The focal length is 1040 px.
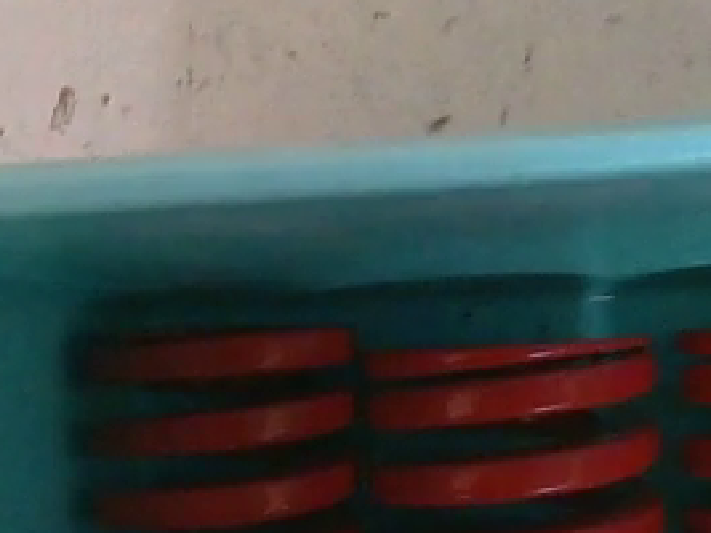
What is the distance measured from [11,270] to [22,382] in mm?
16

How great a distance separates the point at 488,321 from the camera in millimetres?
121

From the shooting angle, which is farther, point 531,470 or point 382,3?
point 382,3

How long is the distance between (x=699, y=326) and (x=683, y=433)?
13mm

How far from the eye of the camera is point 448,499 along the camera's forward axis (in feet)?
0.32

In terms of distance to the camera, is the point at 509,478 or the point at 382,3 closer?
the point at 509,478

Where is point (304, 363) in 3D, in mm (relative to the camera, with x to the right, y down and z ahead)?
(-5, 9, 100)

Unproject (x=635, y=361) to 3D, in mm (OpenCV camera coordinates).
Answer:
(26, 9, 99)

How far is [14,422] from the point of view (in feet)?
0.31

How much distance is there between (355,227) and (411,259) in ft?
0.08

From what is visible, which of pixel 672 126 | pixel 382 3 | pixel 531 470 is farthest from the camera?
pixel 382 3

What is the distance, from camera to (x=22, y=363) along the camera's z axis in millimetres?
96

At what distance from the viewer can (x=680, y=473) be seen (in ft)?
0.36

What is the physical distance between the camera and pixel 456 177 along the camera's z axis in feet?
0.19

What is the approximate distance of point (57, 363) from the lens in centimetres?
10.3

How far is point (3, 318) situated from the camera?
0.09 metres

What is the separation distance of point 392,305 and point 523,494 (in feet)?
0.10

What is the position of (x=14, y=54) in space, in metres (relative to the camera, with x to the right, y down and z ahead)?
(-0.044, -0.027, 0.133)

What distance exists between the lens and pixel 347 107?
0.13 m

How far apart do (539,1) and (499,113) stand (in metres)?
0.01

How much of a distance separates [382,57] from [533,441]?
0.174 ft

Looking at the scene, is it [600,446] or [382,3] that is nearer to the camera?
[600,446]

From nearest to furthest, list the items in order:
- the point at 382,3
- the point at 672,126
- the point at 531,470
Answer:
the point at 672,126, the point at 531,470, the point at 382,3
